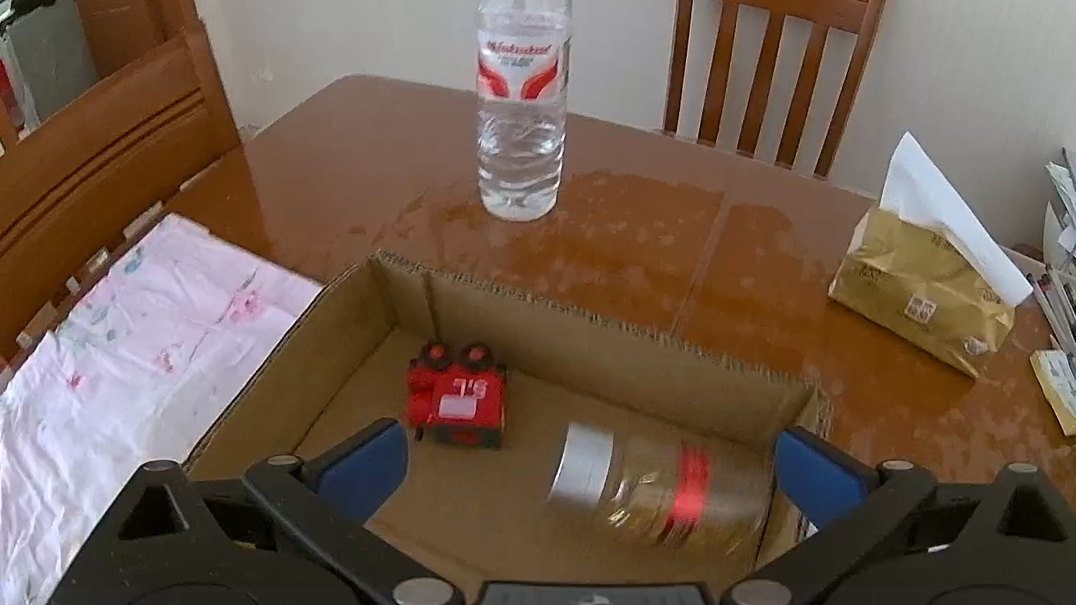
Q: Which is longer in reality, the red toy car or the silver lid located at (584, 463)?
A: The red toy car.
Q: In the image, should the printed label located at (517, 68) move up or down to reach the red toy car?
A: Down.
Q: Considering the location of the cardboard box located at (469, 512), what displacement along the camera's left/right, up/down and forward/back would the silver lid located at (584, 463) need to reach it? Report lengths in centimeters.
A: Left: 5.7 centimeters / down: 3.2 centimeters / forward: 1.8 centimeters.
